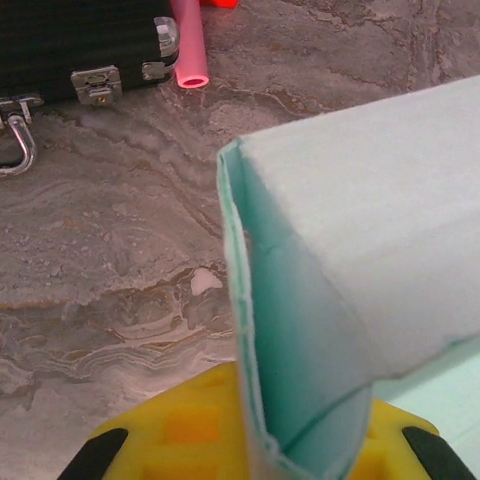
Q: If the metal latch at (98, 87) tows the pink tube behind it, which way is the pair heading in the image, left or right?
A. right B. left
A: B
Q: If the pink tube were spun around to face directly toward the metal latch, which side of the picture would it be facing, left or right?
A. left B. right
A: A
